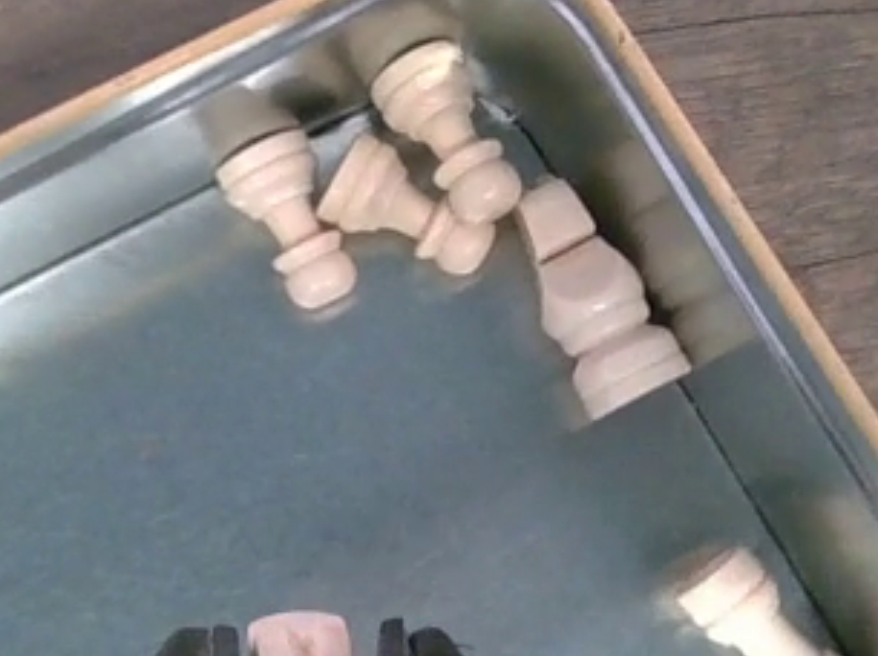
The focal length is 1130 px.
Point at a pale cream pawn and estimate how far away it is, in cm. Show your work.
Position in the image: (372, 194)
Edge pixels: (337, 173), (489, 249)
Size in pixels = sqrt((489 - 337)**2 + (249 - 173)**2) = 170 px
True size ~ 2.7 cm
Distance from the camera = focal length * true size / size in pixels = 1130 * 2.7 / 170 = 17.9 cm
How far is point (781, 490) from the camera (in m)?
0.165
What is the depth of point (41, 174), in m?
0.155
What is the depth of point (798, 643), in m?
0.161
